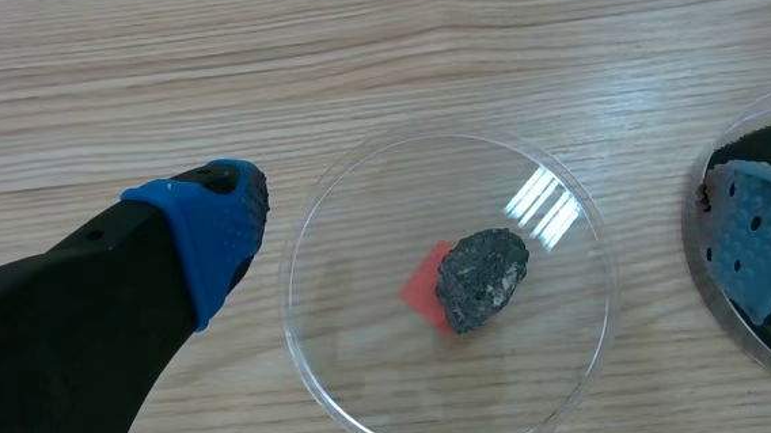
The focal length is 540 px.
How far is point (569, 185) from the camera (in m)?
0.168
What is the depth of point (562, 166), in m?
0.170
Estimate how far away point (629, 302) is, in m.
0.155
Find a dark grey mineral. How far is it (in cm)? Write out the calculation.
Location: (482, 270)
Endpoints: (445, 310), (519, 236)
Span in the image = √((519 − 445)² + (310 − 236)²) = 105 px
True span ≈ 3.0 cm
Distance = focal length × true span / span in the image = 540 × 3.0 / 105 = 15.4 cm
